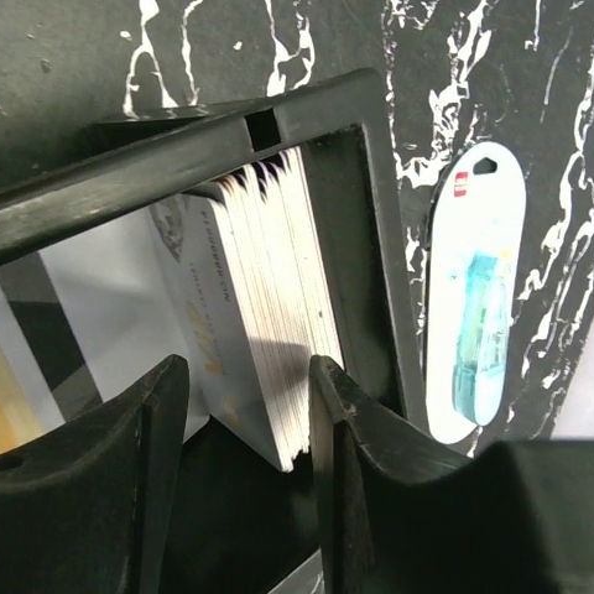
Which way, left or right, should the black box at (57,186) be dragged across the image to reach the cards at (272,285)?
right
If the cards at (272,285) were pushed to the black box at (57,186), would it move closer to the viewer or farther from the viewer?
closer
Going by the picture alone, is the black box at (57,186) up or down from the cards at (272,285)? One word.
up
